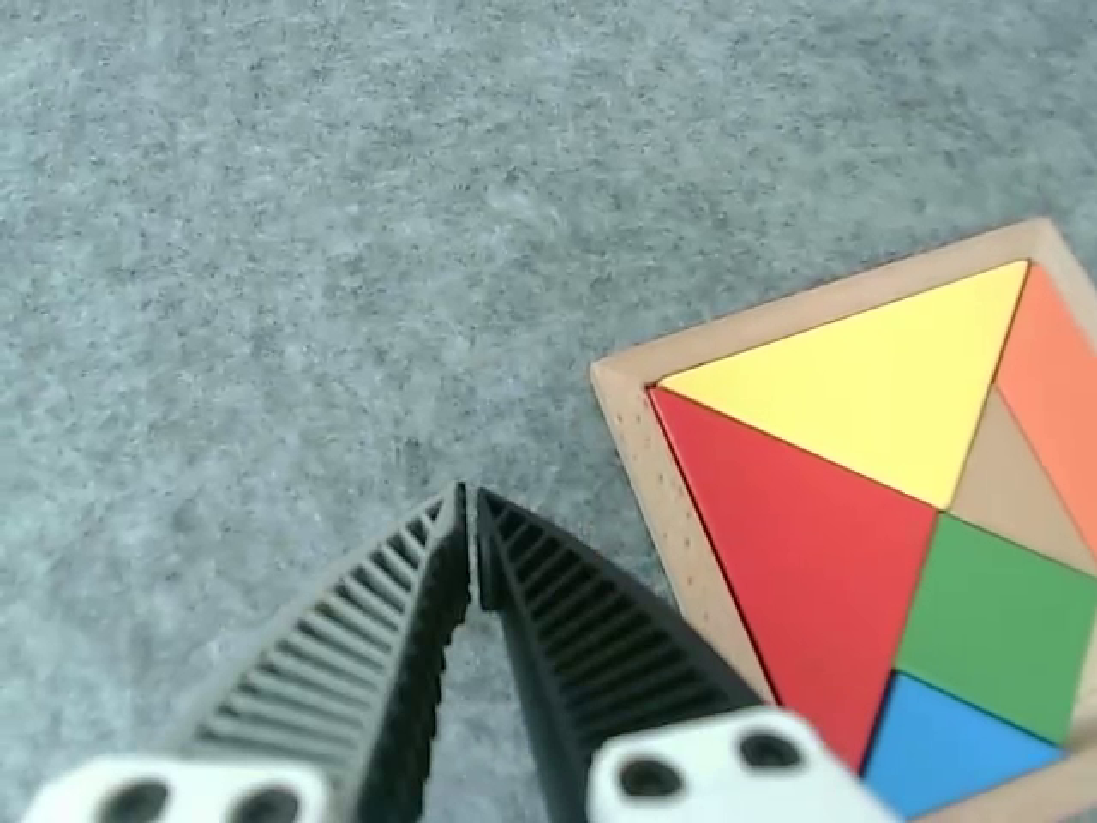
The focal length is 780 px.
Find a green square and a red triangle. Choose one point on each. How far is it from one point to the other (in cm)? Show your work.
Green square: at (1003, 626), depth: about 16.1 cm
Red triangle: at (787, 566), depth: about 16.4 cm
Gap across the image: about 4.5 cm
Depth gap = 16.4 - 16.1 = 0.3 cm
Total distance = sqrt(gap across the image^2 + depth gap^2) = sqrt(4.5^2 + 0.3^2) = 4.5 cm
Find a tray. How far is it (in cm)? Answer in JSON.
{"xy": [626, 429], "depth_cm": 17.3}
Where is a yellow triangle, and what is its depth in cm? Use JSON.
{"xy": [859, 386], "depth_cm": 17.7}
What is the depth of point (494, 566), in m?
0.11
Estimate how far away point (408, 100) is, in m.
0.20
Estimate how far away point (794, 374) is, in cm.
17.8
